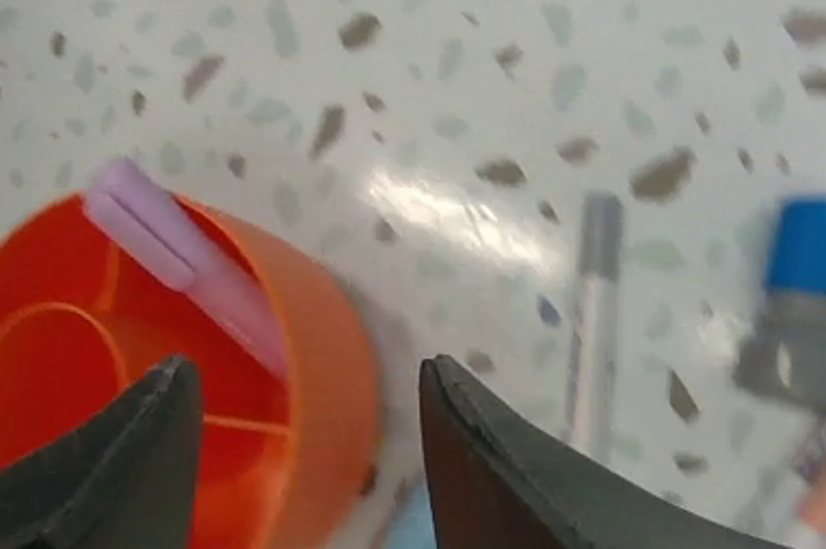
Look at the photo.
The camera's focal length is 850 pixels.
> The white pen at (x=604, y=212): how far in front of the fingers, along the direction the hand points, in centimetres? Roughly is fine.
14
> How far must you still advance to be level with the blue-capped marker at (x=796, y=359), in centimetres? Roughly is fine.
6
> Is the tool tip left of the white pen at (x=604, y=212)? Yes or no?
yes
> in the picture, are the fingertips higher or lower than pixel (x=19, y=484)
higher
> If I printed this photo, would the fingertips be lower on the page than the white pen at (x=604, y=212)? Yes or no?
yes
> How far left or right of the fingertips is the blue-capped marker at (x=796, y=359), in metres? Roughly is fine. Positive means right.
0.15
